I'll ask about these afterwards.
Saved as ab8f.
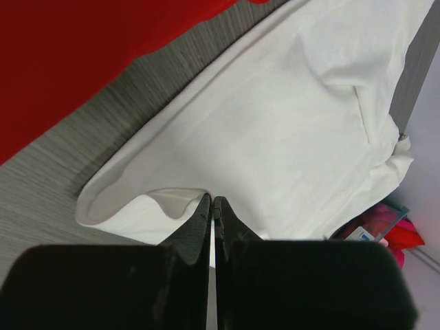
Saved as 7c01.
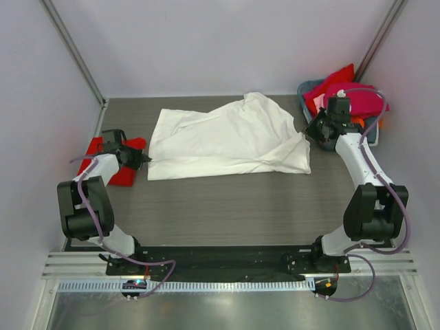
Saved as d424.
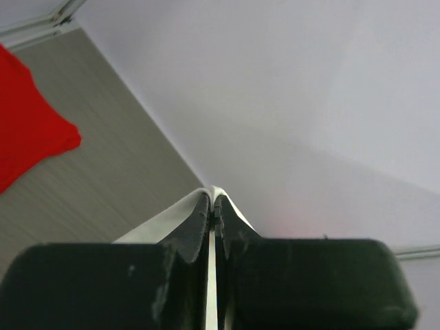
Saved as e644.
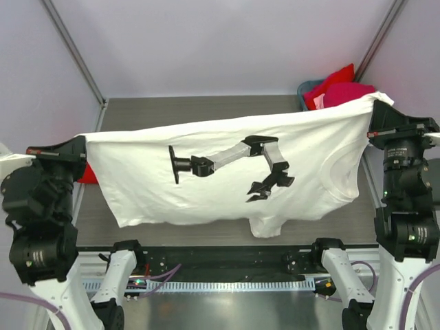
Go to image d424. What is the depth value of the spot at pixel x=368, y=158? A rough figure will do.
0.77m
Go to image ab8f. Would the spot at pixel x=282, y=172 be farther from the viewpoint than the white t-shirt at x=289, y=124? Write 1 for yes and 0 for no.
1
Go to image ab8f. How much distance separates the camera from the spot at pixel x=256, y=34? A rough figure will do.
0.17m
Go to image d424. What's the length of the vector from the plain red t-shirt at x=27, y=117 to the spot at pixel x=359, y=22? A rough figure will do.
0.70m
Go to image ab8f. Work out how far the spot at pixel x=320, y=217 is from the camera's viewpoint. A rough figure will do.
0.51m
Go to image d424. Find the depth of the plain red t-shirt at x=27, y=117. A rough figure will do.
0.50m
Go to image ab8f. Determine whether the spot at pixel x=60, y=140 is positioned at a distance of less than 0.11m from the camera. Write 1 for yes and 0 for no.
0
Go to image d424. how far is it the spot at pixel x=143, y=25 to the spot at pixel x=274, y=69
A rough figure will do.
0.35m
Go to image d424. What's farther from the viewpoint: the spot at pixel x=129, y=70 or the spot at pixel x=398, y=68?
The spot at pixel x=129, y=70
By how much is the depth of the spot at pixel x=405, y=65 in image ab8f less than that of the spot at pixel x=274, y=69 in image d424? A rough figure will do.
0.33m
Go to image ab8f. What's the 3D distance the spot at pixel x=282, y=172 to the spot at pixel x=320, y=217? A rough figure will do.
0.25m
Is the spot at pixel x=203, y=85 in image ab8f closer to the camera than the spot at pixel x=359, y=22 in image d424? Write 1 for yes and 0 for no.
1
